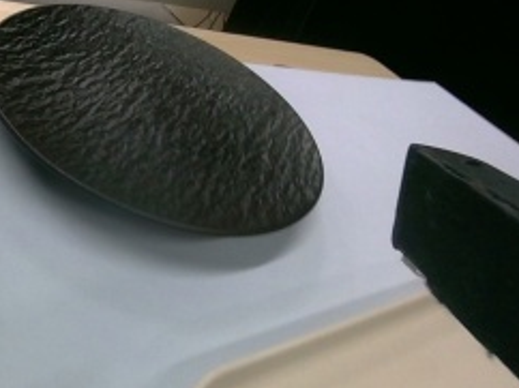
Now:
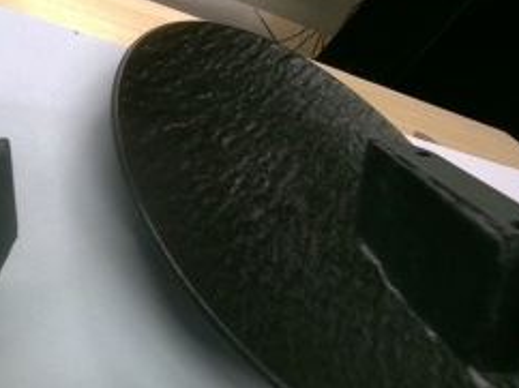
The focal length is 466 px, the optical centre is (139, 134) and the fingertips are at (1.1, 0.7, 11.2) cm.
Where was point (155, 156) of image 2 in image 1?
[19, 95]
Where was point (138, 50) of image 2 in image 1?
out of view
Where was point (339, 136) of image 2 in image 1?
[184, 69]
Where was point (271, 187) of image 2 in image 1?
[123, 108]
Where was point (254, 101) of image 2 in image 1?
[107, 55]
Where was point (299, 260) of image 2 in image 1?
[145, 148]
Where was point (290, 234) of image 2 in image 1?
[139, 135]
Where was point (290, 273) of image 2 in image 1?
[137, 156]
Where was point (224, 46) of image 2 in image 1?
[76, 20]
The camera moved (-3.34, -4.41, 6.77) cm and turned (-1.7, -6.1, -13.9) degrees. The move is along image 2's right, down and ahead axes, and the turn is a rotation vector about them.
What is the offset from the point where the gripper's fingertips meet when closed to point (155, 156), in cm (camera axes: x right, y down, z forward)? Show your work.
Match in image 1: (19, 95)
Lens distortion: small
Corrected for the turn = (19, 95) rotated by (1.7, 6.1, 13.9) degrees = (84, 61)
Parallax in y = 61 - 156 = -95 px
Pixels from centre = 61 - 134 = -73 px
Depth = (focal length · move down - pixels from centre · move ahead) / parallax = (466 · (-4.41) - (-73) · 6.77) / (-95) = (-2055.06 - (-494.21)) / (-95) = -1560.85 / (-95) = 16.4 cm
Right of the camera = (x - centre x) · depth / focal length = (155 - 139) · 16.4 / 466 = 0.6 cm
Down from the camera = (y - centre y) · depth / focal length = (156 - 134) · 16.4 / 466 = 0.8 cm
Offset = (right, down, depth) - fingertips = (0.6, 0.8, 16.4) - (1.1, 0.7, 11.2) = (-0.5, 0.1, 5.2) cm
Between the fingers? no
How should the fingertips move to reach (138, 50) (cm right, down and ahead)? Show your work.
Match in image 1: out of view, so can't triangulate
Depth by eye ≈ 19.8 cm
Right of the camera = (x - centre x) · depth / focal length = (138 - 139) · 19.8 / 466 = 0.0 cm
Down from the camera = (y - centre y) · depth / focal length = (50 - 134) · 19.8 / 466 = -3.6 cm
Offset = (right, down, depth) - fingertips = (0.0, -3.6, 19.8) - (1.1, 0.7, 11.2) = (-1.1, -4.3, 8.6) cm
Between the fingers? no
